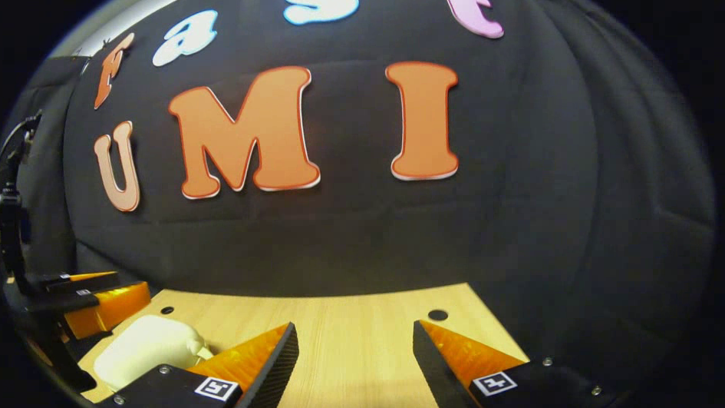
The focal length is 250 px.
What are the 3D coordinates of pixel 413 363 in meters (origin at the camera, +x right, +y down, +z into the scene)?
(0.109, 0.351, 0.386)

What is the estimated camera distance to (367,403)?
292 mm

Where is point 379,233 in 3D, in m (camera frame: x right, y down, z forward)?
(0.040, 0.078, 0.580)

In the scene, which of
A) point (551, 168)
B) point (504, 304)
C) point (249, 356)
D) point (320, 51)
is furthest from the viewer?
point (504, 304)

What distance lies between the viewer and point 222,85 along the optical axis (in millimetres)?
423

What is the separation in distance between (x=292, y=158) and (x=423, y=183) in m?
0.289

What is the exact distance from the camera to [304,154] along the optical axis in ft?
1.629

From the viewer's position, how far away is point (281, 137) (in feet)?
1.571

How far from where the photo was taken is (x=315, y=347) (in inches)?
17.88

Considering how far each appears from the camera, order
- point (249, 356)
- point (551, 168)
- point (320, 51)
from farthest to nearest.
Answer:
point (551, 168) → point (320, 51) → point (249, 356)

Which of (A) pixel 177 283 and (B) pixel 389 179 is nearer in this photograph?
(B) pixel 389 179

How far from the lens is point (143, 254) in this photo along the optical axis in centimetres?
56.8

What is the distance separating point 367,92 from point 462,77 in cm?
22.8

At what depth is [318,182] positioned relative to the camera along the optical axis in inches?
20.60

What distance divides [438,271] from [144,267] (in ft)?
3.204

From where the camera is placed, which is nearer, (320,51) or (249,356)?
(249,356)

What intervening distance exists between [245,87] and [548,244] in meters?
0.835

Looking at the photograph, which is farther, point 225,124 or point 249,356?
point 225,124

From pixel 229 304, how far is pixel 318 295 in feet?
0.941

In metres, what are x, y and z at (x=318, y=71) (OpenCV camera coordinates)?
(-0.086, -0.314, 0.439)

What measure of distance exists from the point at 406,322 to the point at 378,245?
0.740ft

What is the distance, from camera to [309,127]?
479 mm

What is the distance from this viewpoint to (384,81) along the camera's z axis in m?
0.459
